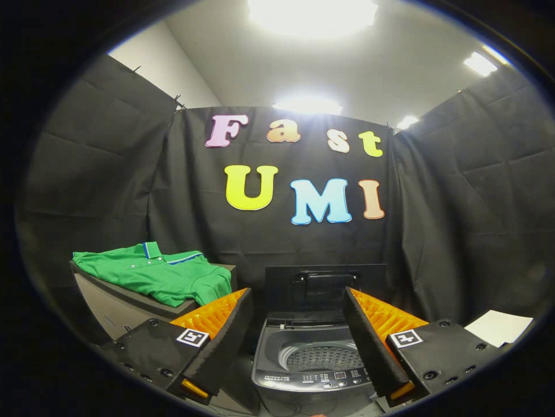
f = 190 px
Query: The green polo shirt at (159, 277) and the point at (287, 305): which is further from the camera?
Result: point at (287, 305)
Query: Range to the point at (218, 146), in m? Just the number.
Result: 1.186
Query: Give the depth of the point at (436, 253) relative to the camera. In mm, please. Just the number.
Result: 759
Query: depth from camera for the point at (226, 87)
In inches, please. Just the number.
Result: 89.2
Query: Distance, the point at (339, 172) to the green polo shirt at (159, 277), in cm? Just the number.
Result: 117.6
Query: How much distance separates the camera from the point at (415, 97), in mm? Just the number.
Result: 1847
